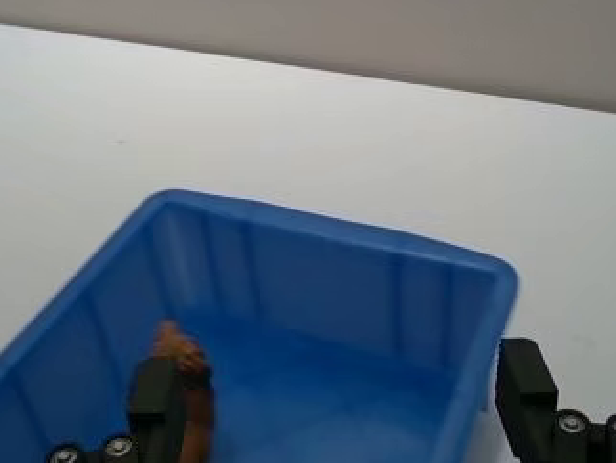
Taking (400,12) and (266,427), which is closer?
(266,427)

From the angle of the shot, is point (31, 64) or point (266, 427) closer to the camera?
point (266, 427)

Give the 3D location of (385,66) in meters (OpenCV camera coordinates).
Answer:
(0.061, -0.130, 0.583)

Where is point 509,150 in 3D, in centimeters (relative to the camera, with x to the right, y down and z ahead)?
(13.3, -5.4, 49.3)

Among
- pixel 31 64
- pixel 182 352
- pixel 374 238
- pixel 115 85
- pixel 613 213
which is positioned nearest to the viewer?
pixel 182 352

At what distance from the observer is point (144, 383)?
167 mm

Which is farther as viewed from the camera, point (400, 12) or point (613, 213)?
point (400, 12)

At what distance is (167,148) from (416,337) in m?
0.26

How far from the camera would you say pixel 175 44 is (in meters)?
0.66

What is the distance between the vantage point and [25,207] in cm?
49.5

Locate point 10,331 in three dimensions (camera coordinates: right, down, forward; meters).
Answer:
(-0.161, 0.054, 0.413)

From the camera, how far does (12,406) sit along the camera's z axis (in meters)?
0.30

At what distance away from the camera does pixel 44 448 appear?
0.32 metres

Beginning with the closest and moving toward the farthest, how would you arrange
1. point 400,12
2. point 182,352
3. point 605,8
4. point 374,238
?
1. point 182,352
2. point 374,238
3. point 605,8
4. point 400,12

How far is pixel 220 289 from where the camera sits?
0.39 m

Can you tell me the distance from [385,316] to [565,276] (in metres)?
0.12

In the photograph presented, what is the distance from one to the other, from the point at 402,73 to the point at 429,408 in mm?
312

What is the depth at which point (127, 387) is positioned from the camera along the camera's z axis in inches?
14.22

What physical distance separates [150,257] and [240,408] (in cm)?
8.2

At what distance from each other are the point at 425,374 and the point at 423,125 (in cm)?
22.1

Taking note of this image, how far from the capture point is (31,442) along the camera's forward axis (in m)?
0.31

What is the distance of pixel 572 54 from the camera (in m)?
0.51

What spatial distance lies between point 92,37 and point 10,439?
0.48 m
